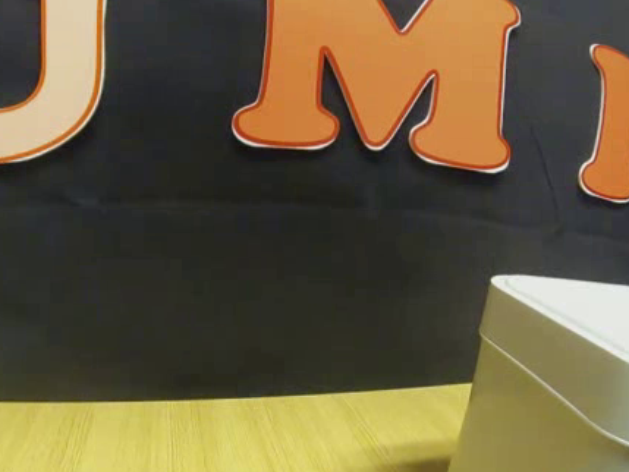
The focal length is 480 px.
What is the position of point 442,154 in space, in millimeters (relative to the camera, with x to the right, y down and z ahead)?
(177, -131, 623)

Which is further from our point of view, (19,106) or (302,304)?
(302,304)

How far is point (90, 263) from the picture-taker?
1.635 feet

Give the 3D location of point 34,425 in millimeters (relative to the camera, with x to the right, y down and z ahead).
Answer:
(-357, 270, 478)

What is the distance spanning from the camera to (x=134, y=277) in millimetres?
522

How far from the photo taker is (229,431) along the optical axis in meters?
0.55

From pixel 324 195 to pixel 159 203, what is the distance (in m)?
0.20

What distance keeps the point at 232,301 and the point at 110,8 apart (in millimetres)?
432

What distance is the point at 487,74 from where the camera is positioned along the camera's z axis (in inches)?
24.10

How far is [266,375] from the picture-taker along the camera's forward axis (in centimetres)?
62.5

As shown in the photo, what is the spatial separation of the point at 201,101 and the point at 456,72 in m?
0.35

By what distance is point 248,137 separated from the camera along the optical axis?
53.0 centimetres

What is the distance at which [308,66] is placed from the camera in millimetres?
535

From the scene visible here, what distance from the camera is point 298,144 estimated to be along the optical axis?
0.55 m

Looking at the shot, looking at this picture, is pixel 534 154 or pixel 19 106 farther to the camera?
pixel 534 154

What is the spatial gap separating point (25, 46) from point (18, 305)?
0.36m

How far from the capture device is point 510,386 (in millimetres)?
309

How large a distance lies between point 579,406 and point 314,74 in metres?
0.47

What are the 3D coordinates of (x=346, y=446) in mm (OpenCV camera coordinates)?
(54, 303, 555)

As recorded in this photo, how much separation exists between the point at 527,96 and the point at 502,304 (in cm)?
43.8
